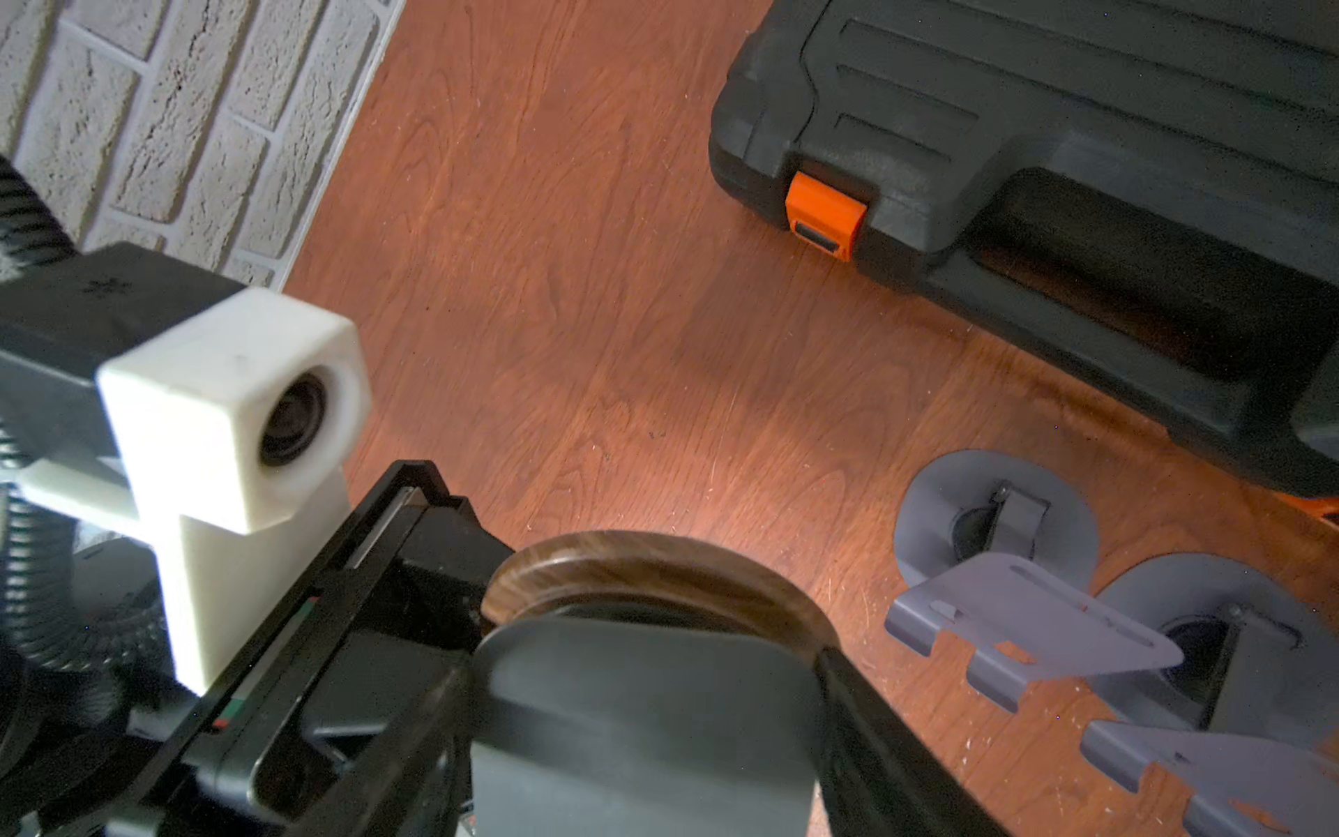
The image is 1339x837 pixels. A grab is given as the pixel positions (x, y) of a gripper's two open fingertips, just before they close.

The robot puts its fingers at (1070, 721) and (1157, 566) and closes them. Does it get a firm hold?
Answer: Yes

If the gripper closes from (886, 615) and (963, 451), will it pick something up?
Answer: No

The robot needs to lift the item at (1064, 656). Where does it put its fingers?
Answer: [[922, 514], [1187, 646]]

